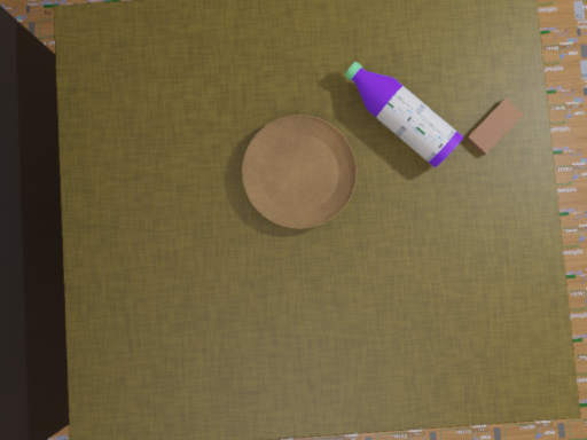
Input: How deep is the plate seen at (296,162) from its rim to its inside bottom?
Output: 2.0cm
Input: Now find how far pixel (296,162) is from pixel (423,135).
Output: 21.7cm
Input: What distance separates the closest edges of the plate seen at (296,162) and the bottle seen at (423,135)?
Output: 5.8cm
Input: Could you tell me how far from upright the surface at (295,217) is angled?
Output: 61 deg
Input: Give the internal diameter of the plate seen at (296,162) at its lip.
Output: 19.0cm
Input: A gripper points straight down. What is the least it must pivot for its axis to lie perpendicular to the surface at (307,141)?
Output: 1 deg
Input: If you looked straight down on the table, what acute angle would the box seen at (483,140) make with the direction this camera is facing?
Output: 44 deg
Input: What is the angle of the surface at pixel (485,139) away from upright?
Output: 90 deg
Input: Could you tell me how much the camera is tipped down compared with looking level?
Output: 85 deg
